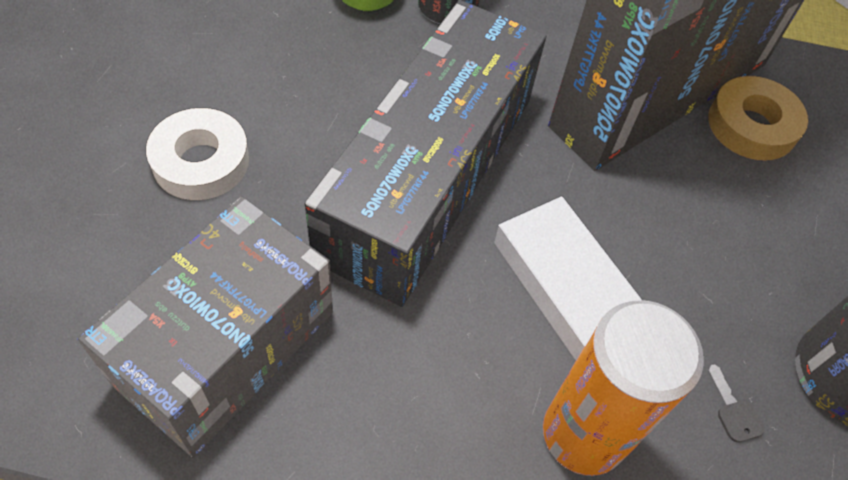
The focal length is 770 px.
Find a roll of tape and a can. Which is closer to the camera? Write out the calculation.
Roll of tape: at (753, 133), depth ≈ 59.9 cm
Can: at (622, 386), depth ≈ 36.0 cm
Depths: 36.0 < 59.9
Answer: can
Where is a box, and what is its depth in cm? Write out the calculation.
Location: (563, 270)
Edges: (532, 296), (599, 246)
Span in the image = sqrt((599 - 532)^2 + (296 - 246)^2) = 84 px
Real span ≈ 5.8 cm
Depth = focal length * real span / span in the image = 770 * 5.8 / 84 = 53.2 cm
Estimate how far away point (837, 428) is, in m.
0.49
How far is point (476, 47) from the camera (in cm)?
55.3
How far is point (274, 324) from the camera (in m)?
0.44
